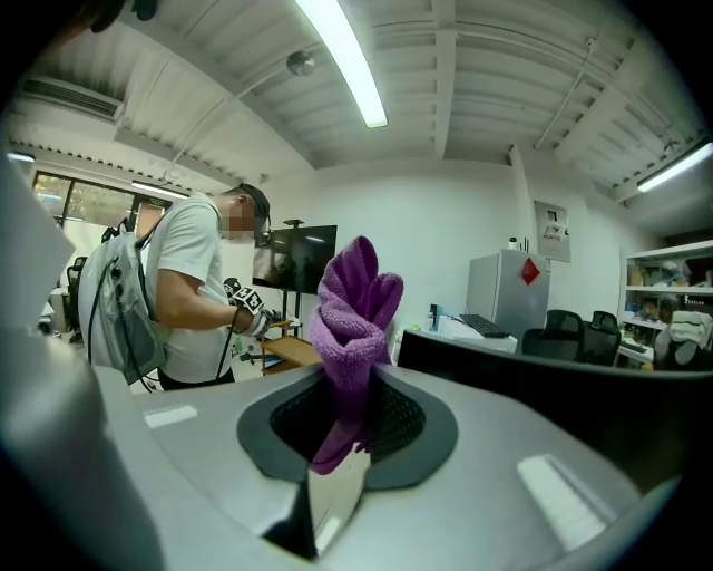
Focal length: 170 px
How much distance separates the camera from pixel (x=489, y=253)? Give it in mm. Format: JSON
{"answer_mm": 1364}

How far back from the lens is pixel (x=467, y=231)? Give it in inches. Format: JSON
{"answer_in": 56.4}

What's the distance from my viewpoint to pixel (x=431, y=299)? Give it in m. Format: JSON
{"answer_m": 1.550}

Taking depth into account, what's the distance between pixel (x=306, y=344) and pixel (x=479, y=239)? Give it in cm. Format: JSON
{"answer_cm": 181.4}

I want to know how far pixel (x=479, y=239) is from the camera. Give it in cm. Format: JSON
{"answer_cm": 139.5}

